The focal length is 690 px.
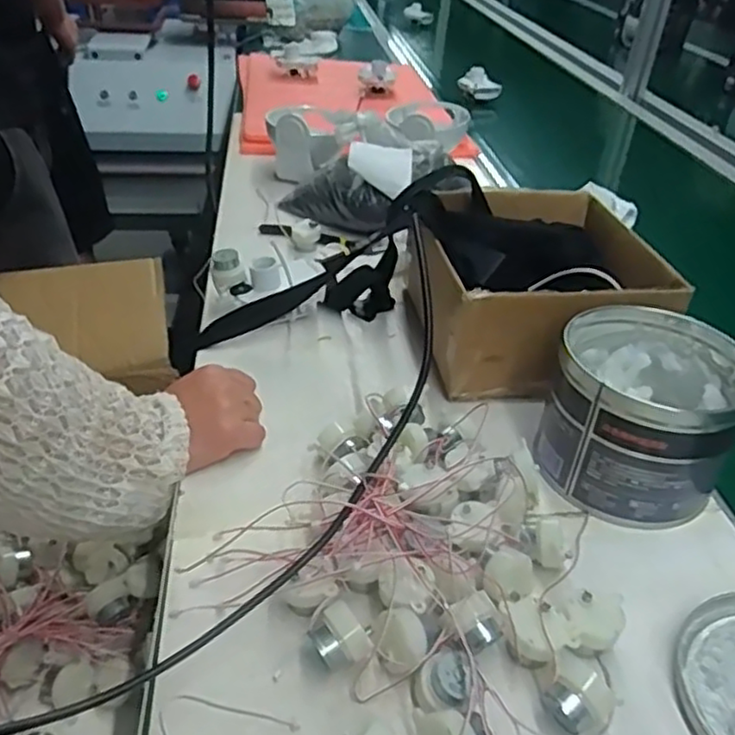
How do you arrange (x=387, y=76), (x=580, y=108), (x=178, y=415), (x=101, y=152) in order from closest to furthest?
(x=178, y=415)
(x=387, y=76)
(x=101, y=152)
(x=580, y=108)

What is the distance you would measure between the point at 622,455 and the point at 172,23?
5.543ft

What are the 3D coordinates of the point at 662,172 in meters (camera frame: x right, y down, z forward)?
(0.708, -0.468, 1.655)

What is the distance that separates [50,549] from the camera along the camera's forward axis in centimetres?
55.7

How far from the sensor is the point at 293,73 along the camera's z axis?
132.5cm

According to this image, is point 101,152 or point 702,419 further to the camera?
point 101,152

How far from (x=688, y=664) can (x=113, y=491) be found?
1.178 ft

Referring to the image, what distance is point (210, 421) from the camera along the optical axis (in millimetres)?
484

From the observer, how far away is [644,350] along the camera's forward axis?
1.743 feet

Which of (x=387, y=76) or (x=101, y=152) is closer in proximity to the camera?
(x=387, y=76)

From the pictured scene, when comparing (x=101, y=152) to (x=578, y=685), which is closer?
(x=578, y=685)

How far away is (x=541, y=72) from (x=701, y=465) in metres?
2.404

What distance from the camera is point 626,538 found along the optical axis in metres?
0.467

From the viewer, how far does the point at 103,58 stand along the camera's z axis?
4.953ft

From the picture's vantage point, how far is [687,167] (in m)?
1.632

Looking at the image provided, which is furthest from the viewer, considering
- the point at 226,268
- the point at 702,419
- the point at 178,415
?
the point at 226,268

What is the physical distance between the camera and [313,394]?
565mm

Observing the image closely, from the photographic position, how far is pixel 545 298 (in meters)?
0.519

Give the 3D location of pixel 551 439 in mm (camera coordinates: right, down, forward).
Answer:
(134, 52, 501)

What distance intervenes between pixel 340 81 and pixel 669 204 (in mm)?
878

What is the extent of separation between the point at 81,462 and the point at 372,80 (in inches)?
41.31

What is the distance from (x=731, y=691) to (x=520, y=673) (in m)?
0.117

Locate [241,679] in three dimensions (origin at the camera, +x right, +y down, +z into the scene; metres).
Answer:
(-0.067, 0.165, 0.363)
